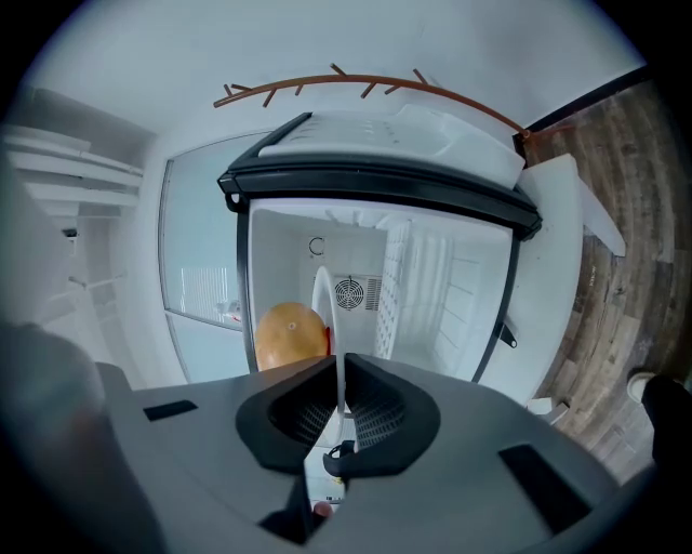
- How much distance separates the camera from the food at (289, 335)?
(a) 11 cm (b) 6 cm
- (a)
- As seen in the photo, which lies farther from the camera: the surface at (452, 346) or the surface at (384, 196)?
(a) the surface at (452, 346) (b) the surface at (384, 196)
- (a)
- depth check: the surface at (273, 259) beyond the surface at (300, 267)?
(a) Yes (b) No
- (b)
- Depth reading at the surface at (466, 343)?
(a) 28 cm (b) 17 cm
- (a)
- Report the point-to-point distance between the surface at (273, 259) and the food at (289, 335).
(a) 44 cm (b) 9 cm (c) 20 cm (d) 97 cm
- (c)
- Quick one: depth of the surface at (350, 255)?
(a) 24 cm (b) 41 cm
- (b)
